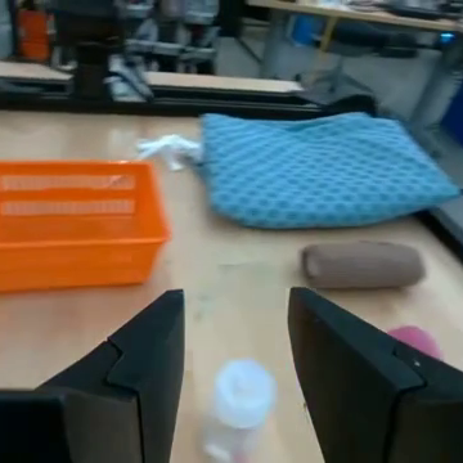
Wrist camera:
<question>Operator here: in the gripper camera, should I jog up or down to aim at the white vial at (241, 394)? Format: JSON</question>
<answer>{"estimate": "down"}</answer>
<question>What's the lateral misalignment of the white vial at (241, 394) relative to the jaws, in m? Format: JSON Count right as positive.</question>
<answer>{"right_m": 0.013}</answer>
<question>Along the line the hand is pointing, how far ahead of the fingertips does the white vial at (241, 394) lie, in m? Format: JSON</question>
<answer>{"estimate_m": 0.073}</answer>
